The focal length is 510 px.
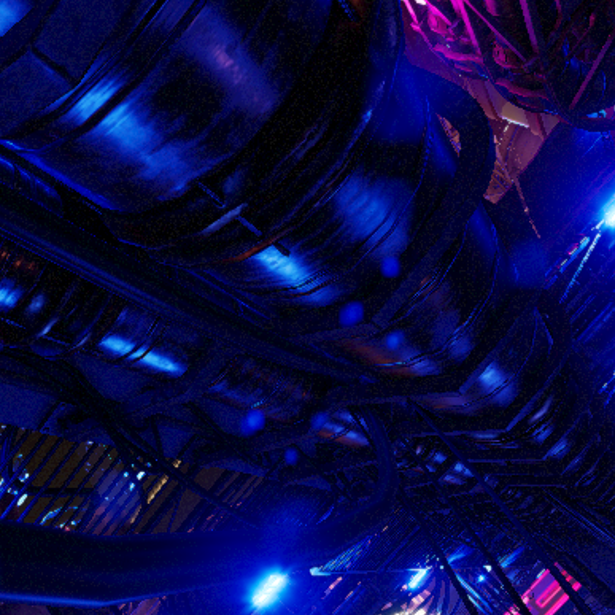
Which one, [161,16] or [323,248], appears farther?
[323,248]

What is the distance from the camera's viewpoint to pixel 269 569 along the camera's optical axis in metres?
1.30

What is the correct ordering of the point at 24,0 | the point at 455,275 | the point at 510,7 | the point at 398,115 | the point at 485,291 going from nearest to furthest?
the point at 24,0, the point at 398,115, the point at 455,275, the point at 485,291, the point at 510,7

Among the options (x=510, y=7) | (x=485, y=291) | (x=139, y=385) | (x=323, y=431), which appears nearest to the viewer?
(x=485, y=291)

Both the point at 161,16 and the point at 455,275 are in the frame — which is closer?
the point at 161,16

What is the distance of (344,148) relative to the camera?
239cm

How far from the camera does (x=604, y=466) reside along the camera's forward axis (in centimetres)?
1042

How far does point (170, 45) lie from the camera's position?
6.14ft

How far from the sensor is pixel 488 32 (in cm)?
1497

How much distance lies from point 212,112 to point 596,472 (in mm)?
10551

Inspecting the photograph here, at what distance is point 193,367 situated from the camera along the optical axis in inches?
144

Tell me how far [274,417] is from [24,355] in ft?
6.83

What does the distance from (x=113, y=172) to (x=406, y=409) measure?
4946mm

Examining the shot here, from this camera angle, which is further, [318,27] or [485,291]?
[485,291]

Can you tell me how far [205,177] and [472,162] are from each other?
1.56 metres

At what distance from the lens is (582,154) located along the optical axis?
19.8 meters

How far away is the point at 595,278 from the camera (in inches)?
762

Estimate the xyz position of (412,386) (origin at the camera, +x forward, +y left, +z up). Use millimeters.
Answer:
(4276, -909, -704)

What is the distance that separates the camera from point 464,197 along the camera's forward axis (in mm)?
2906

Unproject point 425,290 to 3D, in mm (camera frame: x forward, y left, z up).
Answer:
(3354, -781, 94)

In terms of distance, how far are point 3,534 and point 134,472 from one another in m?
5.27

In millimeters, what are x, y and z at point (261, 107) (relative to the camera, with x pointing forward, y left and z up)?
(2134, 173, 764)

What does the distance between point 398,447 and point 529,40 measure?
10807mm
